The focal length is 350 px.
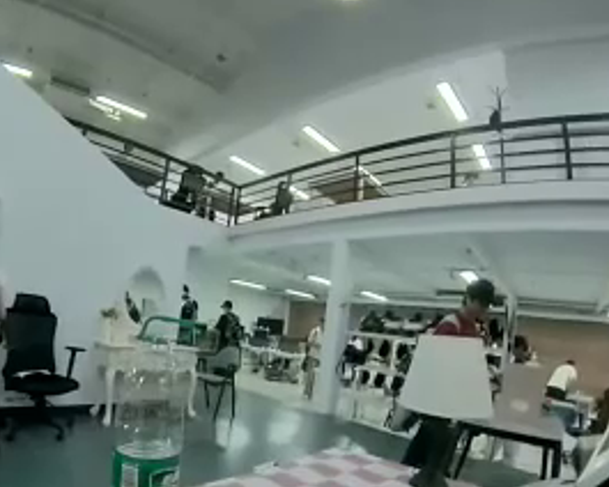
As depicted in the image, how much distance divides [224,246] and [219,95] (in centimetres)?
336.6

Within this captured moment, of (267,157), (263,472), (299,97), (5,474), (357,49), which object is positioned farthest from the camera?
(267,157)

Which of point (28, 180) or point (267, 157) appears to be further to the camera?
point (267, 157)

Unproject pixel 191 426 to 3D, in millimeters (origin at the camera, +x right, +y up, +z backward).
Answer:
(-1106, -1768, -2971)

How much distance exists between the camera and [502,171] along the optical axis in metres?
3.993

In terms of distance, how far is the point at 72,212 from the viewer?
2887mm

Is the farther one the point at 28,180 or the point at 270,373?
the point at 270,373

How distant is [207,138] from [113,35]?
2885 millimetres

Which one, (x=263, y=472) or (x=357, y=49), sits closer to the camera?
(x=263, y=472)

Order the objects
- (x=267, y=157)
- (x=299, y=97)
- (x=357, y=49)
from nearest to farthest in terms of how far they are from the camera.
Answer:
(x=357, y=49) < (x=299, y=97) < (x=267, y=157)

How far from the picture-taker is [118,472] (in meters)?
0.317

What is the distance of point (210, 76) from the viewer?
22.301 ft

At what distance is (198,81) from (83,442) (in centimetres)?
678.1

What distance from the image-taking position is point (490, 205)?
141.75 inches

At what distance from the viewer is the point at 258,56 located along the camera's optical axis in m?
6.298

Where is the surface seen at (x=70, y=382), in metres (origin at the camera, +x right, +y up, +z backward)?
(-1.874, -1.021, -2.242)

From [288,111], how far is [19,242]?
16.174ft

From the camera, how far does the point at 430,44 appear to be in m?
4.662

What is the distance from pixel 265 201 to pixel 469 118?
4136mm

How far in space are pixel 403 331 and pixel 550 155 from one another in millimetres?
2647

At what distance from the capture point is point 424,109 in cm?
660.0

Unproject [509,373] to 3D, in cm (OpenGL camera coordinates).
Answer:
(125.3, -70.6, -186.8)

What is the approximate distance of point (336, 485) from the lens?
2.106 ft
